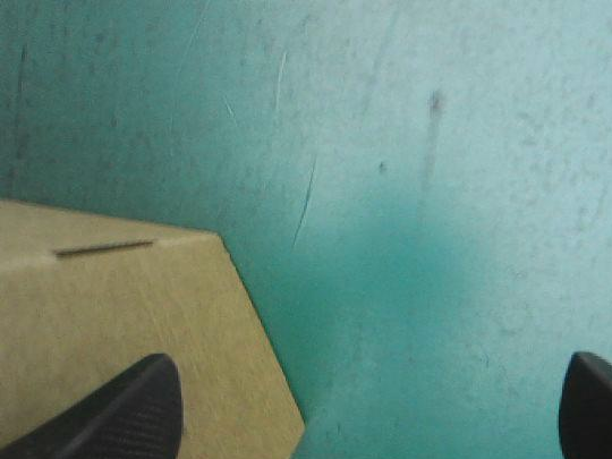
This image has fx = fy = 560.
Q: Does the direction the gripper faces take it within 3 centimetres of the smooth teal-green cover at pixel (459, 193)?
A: no
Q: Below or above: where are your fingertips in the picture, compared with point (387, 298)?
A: below
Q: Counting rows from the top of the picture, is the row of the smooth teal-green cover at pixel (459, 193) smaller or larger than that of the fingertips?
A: smaller
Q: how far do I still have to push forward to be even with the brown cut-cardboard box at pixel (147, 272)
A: 6.7 centimetres
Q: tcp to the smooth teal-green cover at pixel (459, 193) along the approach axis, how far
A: 14.4 centimetres
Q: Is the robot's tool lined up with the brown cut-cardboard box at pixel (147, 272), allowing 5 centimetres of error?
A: no
